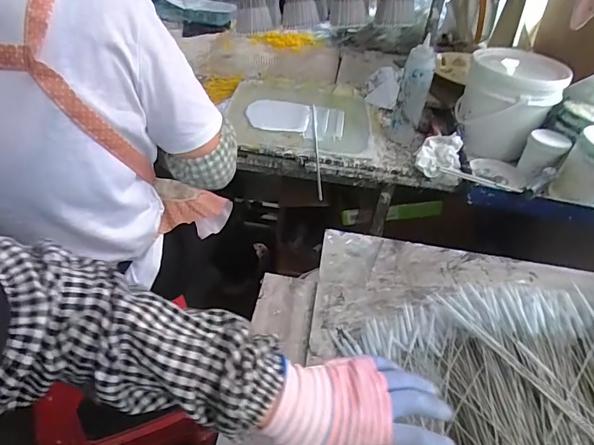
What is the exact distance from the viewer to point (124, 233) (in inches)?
23.80

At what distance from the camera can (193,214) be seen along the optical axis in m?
0.768

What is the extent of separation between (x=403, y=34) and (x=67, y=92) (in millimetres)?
1089

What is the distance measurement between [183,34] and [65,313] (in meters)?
1.220

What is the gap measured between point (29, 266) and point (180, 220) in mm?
412

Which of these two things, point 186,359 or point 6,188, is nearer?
point 186,359

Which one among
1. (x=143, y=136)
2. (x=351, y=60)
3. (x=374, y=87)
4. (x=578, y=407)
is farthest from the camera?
(x=351, y=60)

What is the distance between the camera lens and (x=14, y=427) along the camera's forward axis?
0.993m

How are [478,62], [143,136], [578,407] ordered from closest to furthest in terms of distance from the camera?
[578,407]
[143,136]
[478,62]

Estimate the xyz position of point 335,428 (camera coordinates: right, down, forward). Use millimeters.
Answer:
(33, 173, 366)

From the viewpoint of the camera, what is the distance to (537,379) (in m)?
0.428

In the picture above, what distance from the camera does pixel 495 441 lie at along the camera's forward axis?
40.0cm

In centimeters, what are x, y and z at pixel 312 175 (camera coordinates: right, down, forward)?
(3.2, -9.8, 91.1)

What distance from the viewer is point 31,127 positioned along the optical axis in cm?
47.8

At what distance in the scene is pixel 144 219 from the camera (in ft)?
2.075

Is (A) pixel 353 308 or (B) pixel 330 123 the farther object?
(B) pixel 330 123

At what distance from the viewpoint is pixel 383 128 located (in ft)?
3.268

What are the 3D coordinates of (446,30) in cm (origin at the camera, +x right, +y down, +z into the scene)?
(54.5, -70.3, 160.7)

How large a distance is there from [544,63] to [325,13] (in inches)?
19.76

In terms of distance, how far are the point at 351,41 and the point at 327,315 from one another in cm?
101.8

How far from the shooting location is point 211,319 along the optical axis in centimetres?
39.1

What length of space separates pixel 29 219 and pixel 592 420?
635mm

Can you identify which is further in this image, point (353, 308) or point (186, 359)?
point (353, 308)
